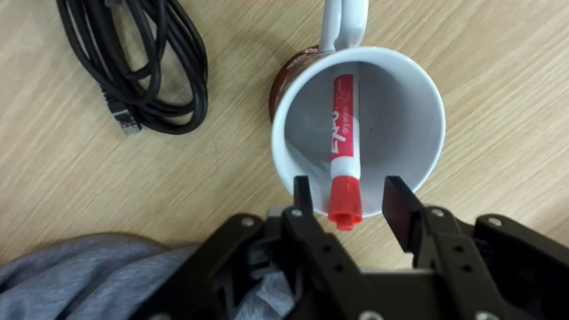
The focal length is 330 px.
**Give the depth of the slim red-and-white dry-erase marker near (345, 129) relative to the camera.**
Roughly 18.2cm from the viewpoint.

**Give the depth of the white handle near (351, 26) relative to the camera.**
Roughly 15.5cm from the viewpoint.

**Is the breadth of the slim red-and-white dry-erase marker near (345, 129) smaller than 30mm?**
Yep.

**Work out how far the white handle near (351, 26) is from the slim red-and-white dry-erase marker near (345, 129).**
I get 5.4cm.

